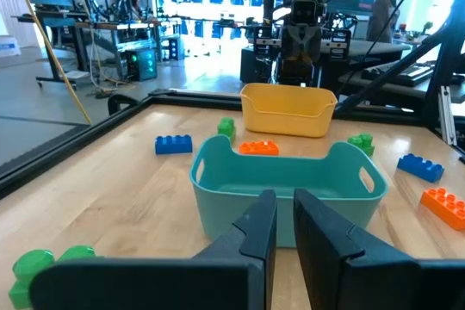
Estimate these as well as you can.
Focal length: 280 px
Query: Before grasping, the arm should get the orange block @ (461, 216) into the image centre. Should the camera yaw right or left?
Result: Right.
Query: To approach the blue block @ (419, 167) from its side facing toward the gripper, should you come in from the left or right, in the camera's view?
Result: Left.
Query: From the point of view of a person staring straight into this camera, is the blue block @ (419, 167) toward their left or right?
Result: Left.
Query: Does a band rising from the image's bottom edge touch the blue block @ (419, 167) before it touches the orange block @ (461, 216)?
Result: No.
